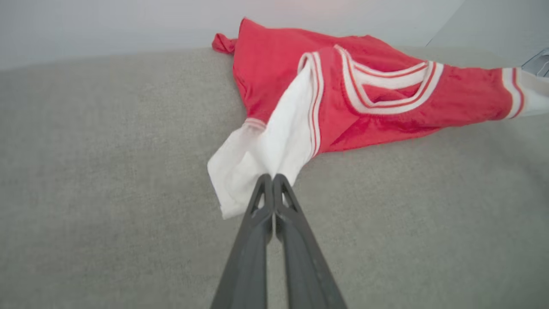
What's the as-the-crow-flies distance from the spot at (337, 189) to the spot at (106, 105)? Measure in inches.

10.5 inches

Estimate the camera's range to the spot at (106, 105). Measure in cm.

22.8 centimeters

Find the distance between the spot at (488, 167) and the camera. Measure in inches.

10.5 inches

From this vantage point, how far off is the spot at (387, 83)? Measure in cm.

24.3 centimeters

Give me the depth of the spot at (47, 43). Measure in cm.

32.1 centimeters

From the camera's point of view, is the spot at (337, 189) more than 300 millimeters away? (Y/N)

N

